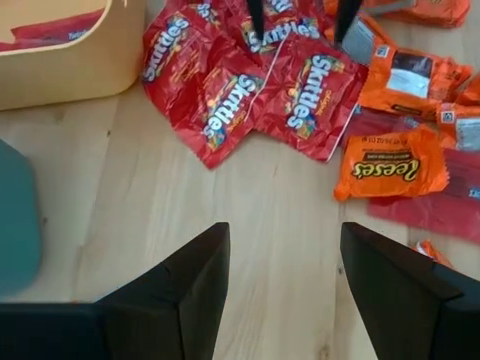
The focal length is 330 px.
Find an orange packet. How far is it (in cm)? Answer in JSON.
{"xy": [392, 166], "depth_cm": 22.2}
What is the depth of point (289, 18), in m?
0.254
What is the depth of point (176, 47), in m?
0.262
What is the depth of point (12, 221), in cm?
21.4
